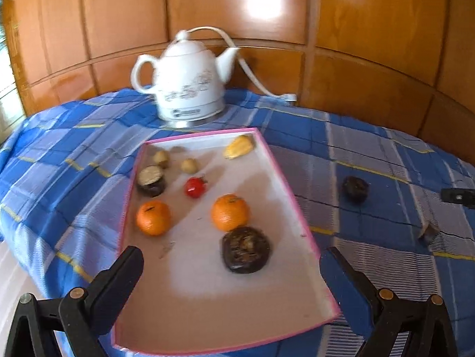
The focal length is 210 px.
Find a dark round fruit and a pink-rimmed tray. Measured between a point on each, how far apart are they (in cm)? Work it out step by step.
Dark round fruit: at (245, 247), depth ≈ 18.9 cm
Pink-rimmed tray: at (187, 305), depth ≈ 17.2 cm
Offset in the image plane ≈ 7.6 cm
Depth offset = 18.9 - 17.2 = 1.7 cm
Straight-line distance = sqrt(offset in the image plane^2 + depth offset^2) = sqrt(7.6^2 + 1.7^2) = 7.8 cm
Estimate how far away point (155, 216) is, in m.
0.21
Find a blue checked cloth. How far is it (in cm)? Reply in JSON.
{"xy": [57, 179], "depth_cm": 29.8}
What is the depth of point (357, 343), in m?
0.13
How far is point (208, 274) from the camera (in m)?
0.20
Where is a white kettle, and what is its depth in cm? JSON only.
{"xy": [189, 79], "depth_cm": 36.0}
